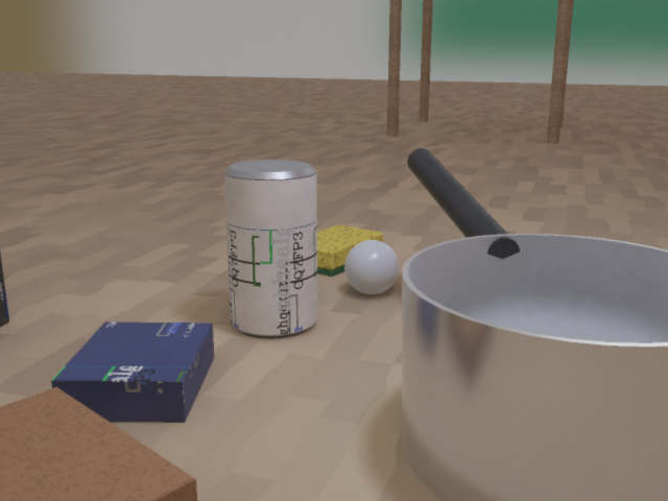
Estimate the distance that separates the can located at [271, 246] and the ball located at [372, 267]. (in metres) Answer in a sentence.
My estimate is 0.118 metres.
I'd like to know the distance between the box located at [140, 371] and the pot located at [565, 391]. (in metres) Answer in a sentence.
My estimate is 0.237 metres.
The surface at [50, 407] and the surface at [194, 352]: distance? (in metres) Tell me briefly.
Somewhere around 0.098 metres.
